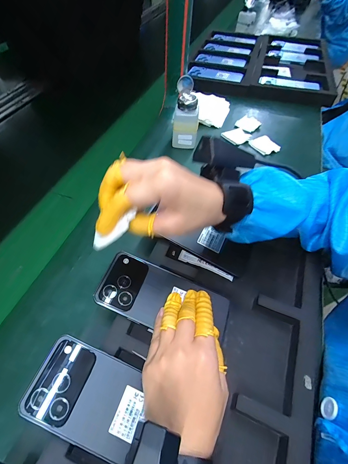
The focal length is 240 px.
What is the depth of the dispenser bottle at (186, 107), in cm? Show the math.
Edges: (188, 74), (183, 149)
True size ≈ 15.9 cm
Apparent size = √((188 − 183)² + (149 − 74)²) = 75 px
Distance = focal length × true size / apparent size = 240 × 15.9 / 75 = 50.9 cm
